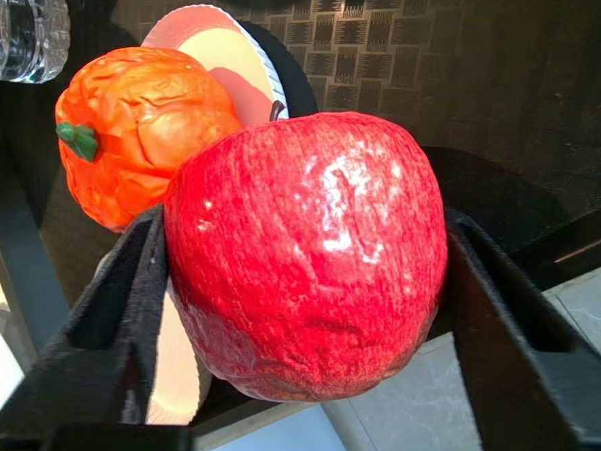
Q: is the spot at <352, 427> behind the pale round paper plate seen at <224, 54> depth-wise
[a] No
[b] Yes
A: b
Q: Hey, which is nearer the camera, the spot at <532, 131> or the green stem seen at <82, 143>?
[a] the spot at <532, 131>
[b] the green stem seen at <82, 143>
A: a
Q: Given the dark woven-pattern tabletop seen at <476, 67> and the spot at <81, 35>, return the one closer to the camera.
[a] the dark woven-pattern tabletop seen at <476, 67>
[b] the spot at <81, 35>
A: a
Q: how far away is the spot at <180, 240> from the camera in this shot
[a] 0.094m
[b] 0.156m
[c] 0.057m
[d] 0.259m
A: a
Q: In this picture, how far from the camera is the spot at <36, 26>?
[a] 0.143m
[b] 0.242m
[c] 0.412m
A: b
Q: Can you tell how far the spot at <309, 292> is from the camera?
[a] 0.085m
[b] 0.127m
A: a
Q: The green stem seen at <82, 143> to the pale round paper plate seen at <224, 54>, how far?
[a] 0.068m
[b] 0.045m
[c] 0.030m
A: a
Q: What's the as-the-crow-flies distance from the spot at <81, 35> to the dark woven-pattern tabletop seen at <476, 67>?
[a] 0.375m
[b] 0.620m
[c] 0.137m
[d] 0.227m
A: d
